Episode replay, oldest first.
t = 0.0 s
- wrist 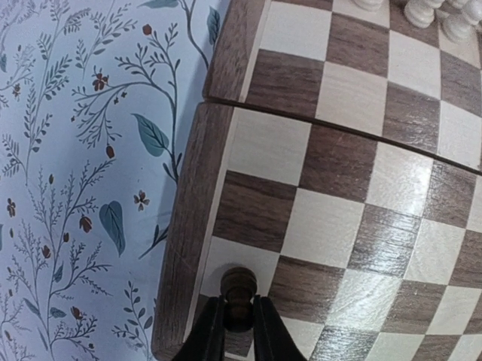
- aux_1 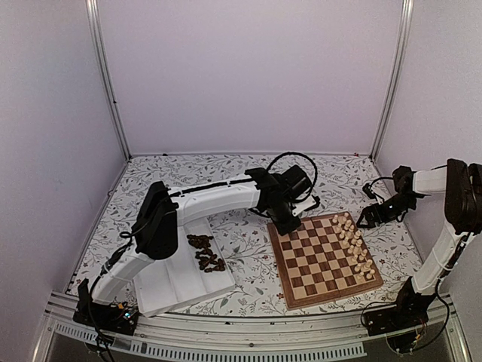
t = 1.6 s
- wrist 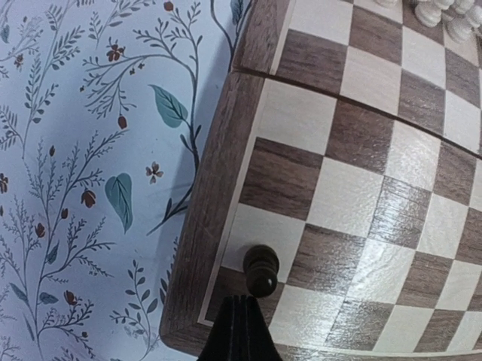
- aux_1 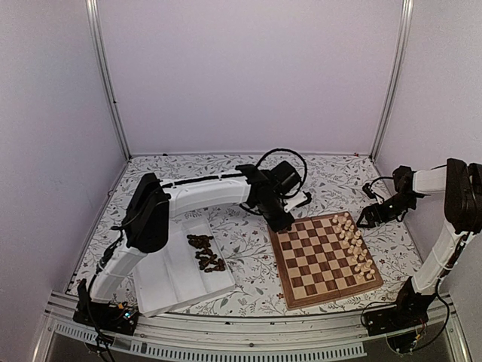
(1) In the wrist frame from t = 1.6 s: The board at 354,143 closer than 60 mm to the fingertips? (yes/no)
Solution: no
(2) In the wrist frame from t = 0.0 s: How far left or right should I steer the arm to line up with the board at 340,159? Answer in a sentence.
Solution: The off-center distance of the board at 340,159 from the gripper centerline is 42 mm to the right.
